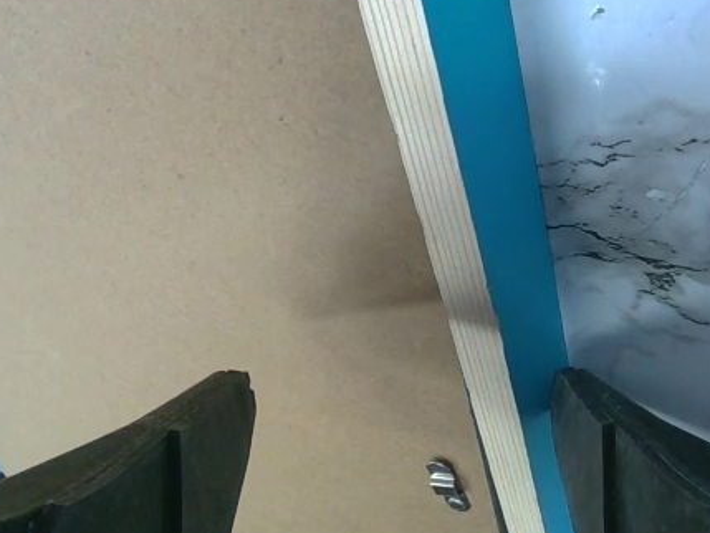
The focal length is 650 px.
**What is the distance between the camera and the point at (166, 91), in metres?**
0.156 m

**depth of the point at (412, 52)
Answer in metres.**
0.103 m

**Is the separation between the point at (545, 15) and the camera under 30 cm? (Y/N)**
Y

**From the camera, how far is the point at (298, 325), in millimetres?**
176 mm

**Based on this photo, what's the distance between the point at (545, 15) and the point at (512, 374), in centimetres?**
6.8 cm

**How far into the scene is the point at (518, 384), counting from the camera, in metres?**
0.131 m

